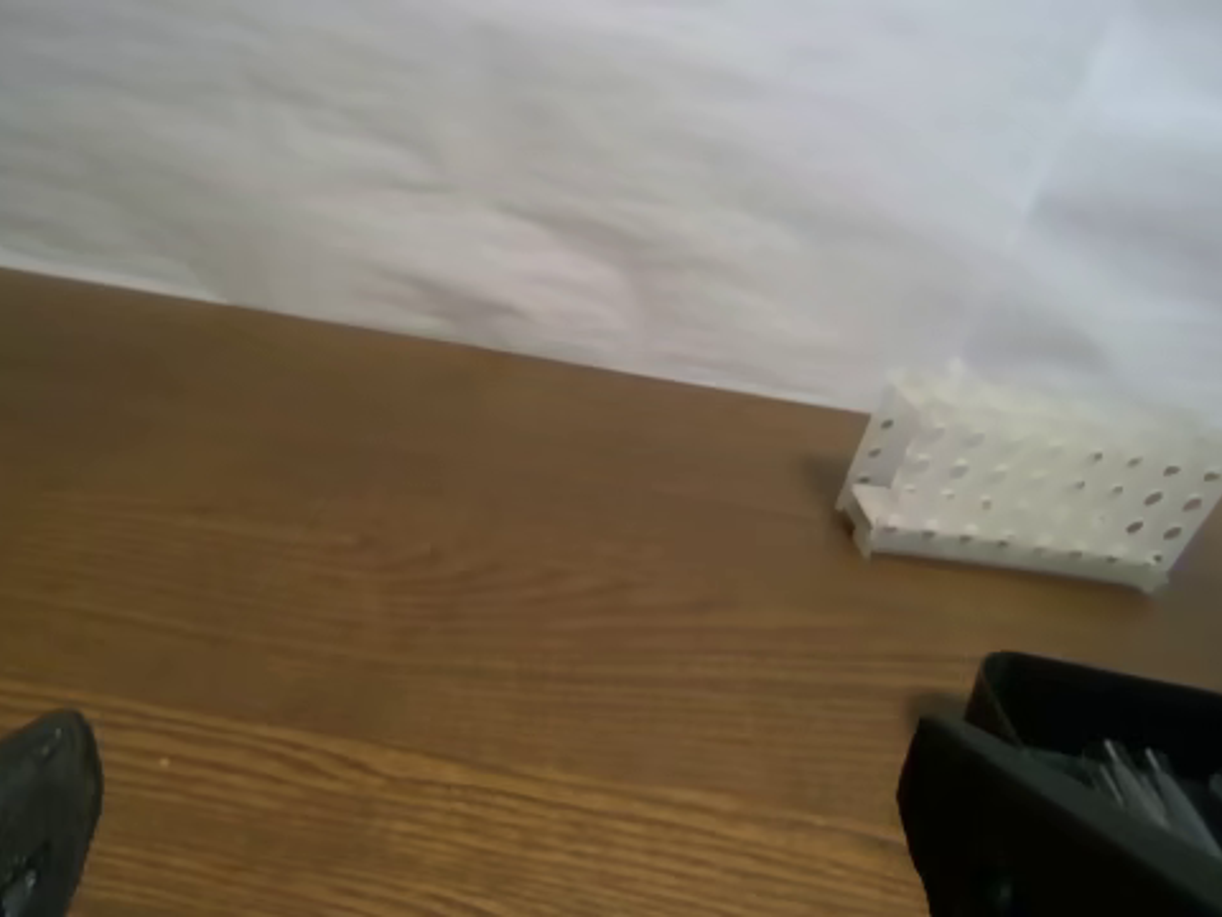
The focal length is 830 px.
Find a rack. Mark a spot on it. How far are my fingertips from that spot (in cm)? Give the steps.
Where the fingertips would meet: at (497, 765), depth ~ 9.7 cm
Rack: at (1034, 477), depth ~ 44.0 cm
Forward = object depth - fingertip depth = 44.0 - 9.7 = 34.3 cm
Right of the fingertips ~ 28.9 cm
Down from the fingertips ~ -2.7 cm
Total distance = sqrt(forward**2 + right**2 + down**2) = sqrt(34.3**2 + 28.9**2 + (-2.7)**2) = 44.9 cm
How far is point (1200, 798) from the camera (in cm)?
33.1
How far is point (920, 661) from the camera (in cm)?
38.9
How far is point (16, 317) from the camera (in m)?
0.564
